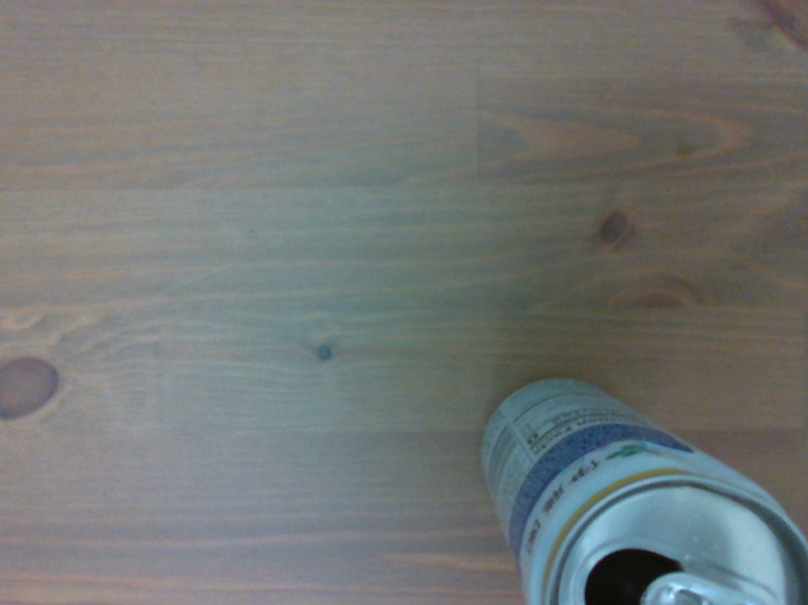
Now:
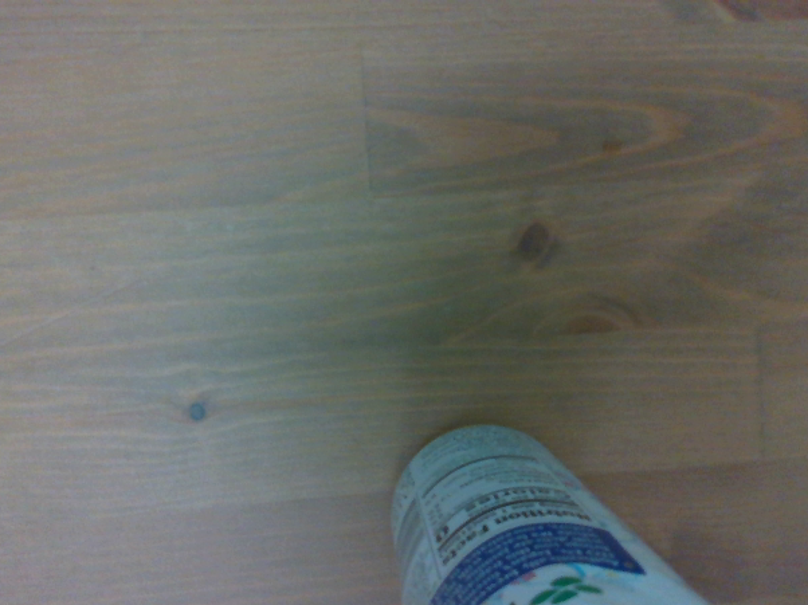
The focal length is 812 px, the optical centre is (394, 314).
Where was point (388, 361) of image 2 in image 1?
[484, 321]
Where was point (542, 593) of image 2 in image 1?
[615, 453]
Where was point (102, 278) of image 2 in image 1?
[258, 239]
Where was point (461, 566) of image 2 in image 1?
[550, 451]
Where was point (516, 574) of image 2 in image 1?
[594, 447]
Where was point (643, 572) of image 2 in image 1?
[692, 451]
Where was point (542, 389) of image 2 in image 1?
[614, 354]
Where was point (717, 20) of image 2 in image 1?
[781, 49]
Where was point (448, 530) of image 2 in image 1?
[538, 435]
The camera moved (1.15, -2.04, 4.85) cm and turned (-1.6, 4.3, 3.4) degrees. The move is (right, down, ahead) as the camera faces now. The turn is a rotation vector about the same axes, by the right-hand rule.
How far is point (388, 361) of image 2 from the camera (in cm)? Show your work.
Match in image 1: (484, 321)
Lens distortion: small
Corrected for the turn = (484, 321) rotated by (1.6, -4.3, -3.4) degrees = (422, 295)
Parallax in y = 295 - 361 = -66 px
Pixels from centre = 295 - 314 = -19 px
Depth = (focal length * move down - pixels from centre * move ahead) / parallax = (812 * (-2.04) - (-19) * 4.85) / (-66) = (-1656.48 - (-92.15)) / (-66) = -1564.33 / (-66) = 23.7 cm
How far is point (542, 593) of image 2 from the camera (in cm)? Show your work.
Match in image 1: (615, 453)
Lens distortion: small
Corrected for the turn = (615, 453) rotated by (1.6, -4.3, -3.4) degrees = (557, 416)
Parallax in y = 416 - 593 = -177 px
Pixels from centre = 416 - 314 = 102 px
Depth = (focal length * move down - pixels from centre * move ahead) / parallax = (812 * (-2.04) - 102 * 4.85) / (-177) = (-1656.48 - 494.7) / (-177) = -2151.18 / (-177) = 12.2 cm
